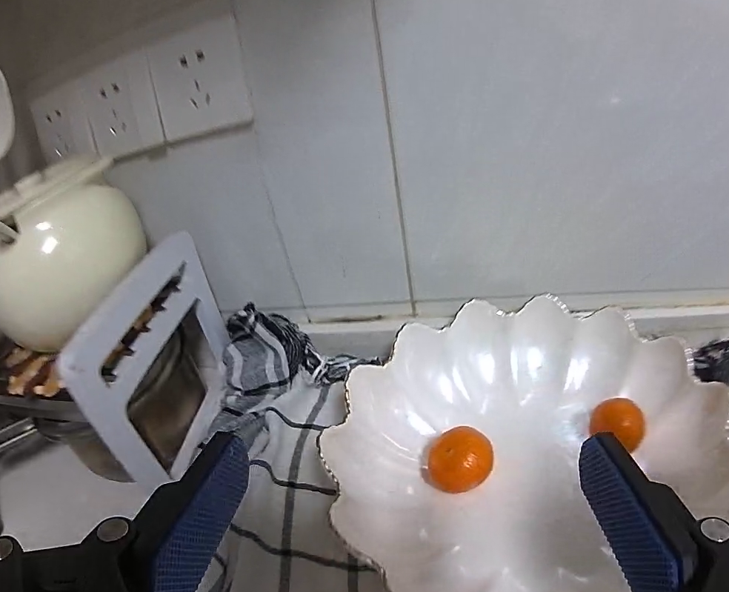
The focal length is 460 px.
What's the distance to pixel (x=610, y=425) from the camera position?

Roughly 27.6 centimetres

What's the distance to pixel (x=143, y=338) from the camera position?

Roughly 31.5 centimetres

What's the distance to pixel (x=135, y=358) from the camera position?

Roughly 29.7 centimetres

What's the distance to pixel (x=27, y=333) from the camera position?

Roughly 28.5 centimetres

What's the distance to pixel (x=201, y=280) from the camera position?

Roughly 39.5 centimetres

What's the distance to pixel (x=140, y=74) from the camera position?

Roughly 32.6 centimetres

